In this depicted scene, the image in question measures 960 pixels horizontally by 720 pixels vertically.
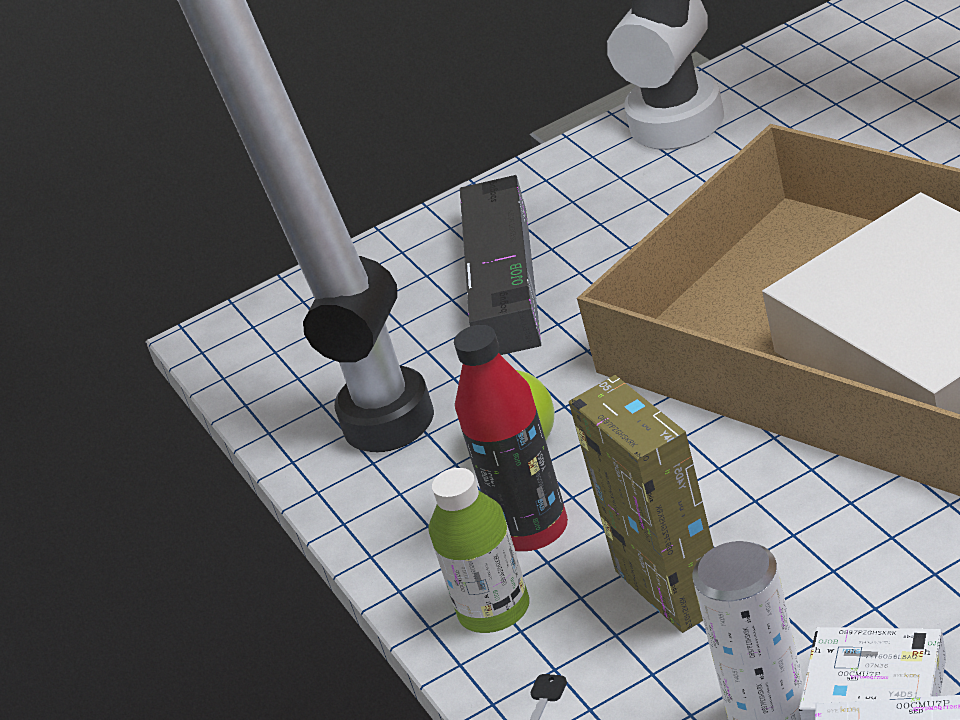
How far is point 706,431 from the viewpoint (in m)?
1.783

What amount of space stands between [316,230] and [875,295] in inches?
16.57

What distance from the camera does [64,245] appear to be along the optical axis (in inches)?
162.11

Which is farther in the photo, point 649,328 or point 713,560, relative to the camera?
point 649,328

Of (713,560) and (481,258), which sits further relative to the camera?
(481,258)

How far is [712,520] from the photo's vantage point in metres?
1.702

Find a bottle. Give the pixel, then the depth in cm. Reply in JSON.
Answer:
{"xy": [476, 554], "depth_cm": 162.1}

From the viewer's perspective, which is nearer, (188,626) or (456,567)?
(456,567)

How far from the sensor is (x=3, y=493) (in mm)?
3577

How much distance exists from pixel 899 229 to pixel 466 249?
0.375m

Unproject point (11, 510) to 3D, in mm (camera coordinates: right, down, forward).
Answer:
(-705, 227, 3538)

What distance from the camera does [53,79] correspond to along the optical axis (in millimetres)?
4634

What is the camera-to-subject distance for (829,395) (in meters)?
1.691

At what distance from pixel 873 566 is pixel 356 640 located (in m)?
1.578

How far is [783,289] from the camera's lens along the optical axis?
179.4cm

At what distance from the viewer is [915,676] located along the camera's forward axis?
58.98 inches

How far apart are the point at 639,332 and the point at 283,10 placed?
2.953 metres

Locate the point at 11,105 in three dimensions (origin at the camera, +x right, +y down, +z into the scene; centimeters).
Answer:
(-91.5, -49.7, 458.9)
